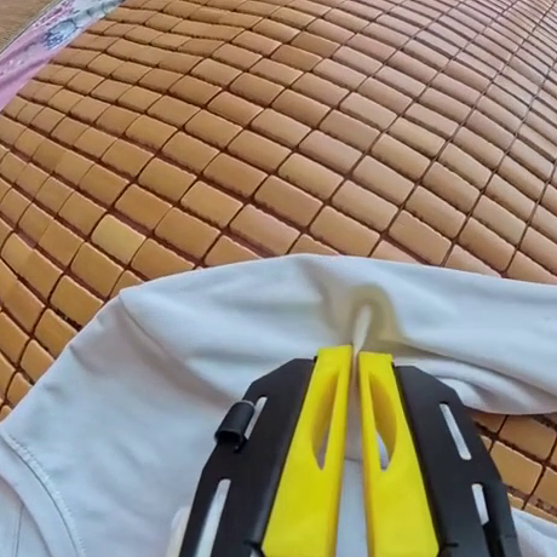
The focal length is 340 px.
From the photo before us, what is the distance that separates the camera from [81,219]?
0.818 ft

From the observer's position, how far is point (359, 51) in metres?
0.292

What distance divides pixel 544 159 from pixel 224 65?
30.2 centimetres

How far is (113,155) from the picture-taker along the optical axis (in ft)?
0.878

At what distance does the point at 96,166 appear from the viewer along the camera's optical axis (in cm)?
26.6

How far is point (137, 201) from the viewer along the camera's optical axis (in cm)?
24.9

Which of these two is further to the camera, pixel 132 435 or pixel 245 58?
pixel 245 58

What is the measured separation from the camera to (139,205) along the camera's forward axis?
248mm

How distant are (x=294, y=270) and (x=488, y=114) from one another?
238 millimetres

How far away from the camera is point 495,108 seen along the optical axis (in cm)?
26.3

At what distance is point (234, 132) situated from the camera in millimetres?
264

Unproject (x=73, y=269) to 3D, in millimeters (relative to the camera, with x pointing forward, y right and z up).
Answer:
(236, -152, 12)

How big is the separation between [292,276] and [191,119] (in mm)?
169

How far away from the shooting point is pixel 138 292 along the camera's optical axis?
204mm

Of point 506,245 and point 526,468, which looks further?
point 506,245

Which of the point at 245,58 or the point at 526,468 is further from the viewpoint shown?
the point at 245,58

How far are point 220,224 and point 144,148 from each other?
10.4cm

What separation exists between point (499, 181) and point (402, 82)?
0.412ft

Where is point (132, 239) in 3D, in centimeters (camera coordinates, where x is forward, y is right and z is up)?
(23.8, -10.4, 3.0)

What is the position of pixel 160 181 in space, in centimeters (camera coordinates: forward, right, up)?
(25.4, -9.0, 7.4)

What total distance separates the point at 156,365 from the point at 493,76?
39.5 centimetres
